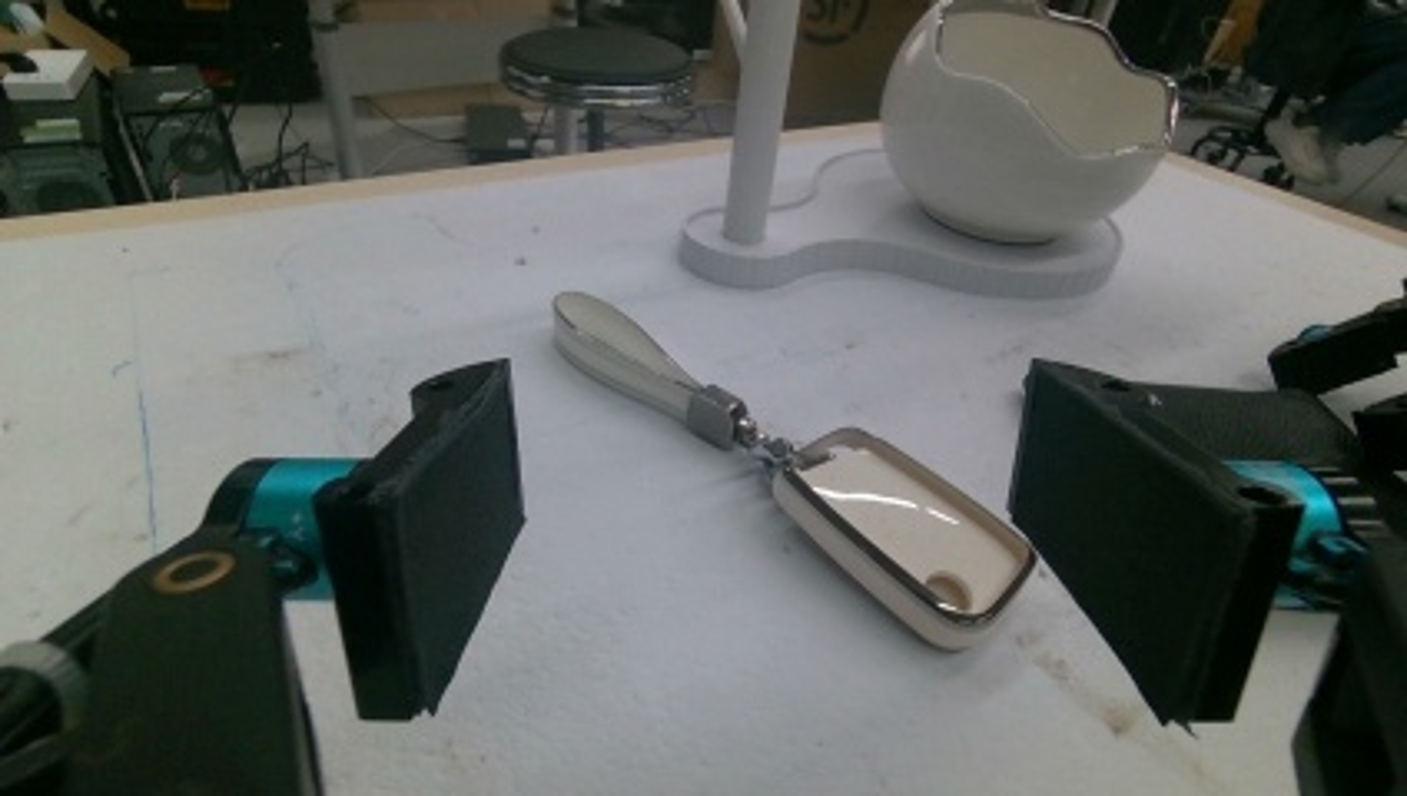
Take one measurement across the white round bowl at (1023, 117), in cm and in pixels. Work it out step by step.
True size ~ 12.4 cm
Edges: (892, 77), (1150, 173)
Size in pixels = sqrt((1150 - 892)**2 + (173 - 77)**2) = 275 px
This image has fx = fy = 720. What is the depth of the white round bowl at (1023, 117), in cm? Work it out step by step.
Depth = focal length * true size / size in pixels = 720 * 12.4 / 275 = 32.5 cm
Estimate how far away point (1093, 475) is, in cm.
8.9
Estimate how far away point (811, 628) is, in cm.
18.4
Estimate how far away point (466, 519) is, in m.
0.08
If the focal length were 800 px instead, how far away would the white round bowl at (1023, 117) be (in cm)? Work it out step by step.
Depth = focal length * true size / size in pixels = 800 * 12.4 / 275 = 36.1 cm
